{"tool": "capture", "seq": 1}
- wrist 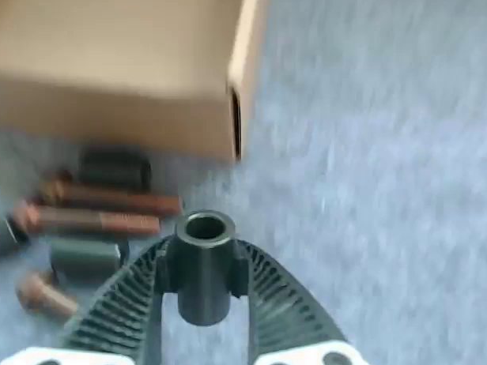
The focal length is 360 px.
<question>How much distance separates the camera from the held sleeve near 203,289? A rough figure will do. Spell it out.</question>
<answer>One hundred eleven millimetres</answer>
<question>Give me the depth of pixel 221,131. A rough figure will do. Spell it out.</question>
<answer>One hundred eighty-one millimetres</answer>
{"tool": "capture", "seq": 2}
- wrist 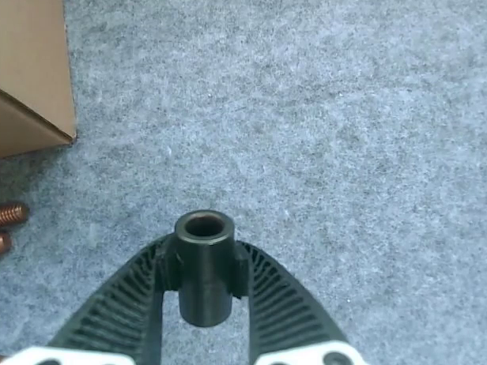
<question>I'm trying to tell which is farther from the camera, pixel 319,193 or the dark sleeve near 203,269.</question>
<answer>Pixel 319,193</answer>
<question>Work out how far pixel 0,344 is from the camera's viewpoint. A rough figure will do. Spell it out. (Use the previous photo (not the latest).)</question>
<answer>One hundred eighty-four millimetres</answer>
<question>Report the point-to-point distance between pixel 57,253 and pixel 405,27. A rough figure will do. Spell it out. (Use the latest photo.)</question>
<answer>Two hundred ten millimetres</answer>
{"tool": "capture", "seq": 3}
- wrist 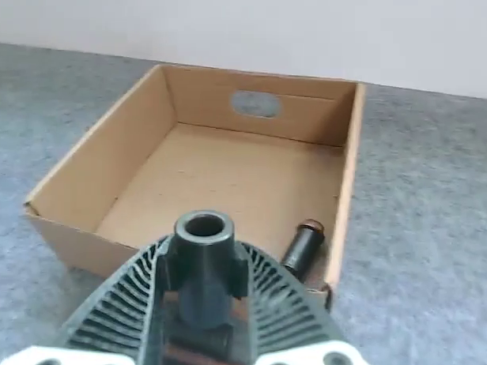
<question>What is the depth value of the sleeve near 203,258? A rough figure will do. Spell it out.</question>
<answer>One hundred seven millimetres</answer>
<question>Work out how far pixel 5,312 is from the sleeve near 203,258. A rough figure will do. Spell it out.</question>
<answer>Two hundred fifteen millimetres</answer>
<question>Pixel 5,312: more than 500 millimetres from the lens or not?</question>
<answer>No</answer>
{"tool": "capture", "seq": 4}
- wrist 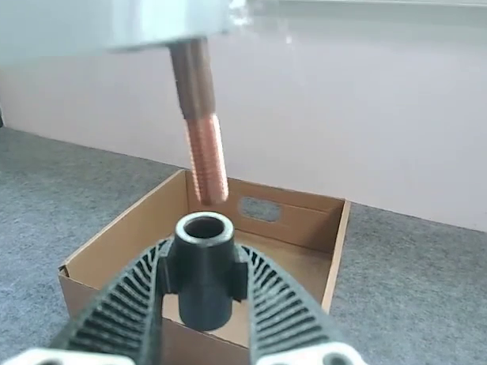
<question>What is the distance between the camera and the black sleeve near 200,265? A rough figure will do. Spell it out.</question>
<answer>One hundred eight millimetres</answer>
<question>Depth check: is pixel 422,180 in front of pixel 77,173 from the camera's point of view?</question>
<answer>Yes</answer>
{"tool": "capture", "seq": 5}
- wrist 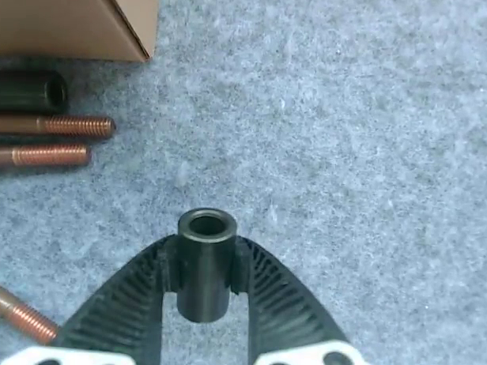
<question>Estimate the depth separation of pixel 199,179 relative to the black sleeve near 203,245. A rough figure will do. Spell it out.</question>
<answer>Fifty-five millimetres</answer>
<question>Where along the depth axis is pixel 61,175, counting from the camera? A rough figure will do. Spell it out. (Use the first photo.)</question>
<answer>Two hundred fourteen millimetres</answer>
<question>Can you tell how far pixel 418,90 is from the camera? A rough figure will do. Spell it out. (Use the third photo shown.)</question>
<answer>Four hundred millimetres</answer>
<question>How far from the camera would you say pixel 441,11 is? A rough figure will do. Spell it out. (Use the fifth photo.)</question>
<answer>One hundred sixty-two millimetres</answer>
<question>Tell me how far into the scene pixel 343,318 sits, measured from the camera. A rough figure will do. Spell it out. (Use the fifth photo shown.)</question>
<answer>One hundred fifty-four millimetres</answer>
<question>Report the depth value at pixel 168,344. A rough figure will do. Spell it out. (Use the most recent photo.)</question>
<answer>One hundred fifty-eight millimetres</answer>
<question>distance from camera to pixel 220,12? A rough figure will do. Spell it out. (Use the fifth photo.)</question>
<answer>One hundred sixty-seven millimetres</answer>
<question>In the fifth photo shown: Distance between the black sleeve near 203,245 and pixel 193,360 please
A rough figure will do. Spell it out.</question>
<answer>Seventy-nine millimetres</answer>
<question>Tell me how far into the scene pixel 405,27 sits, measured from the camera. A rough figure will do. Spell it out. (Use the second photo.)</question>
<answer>One hundred eighty-six millimetres</answer>
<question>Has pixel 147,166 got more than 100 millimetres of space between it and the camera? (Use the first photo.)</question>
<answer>Yes</answer>
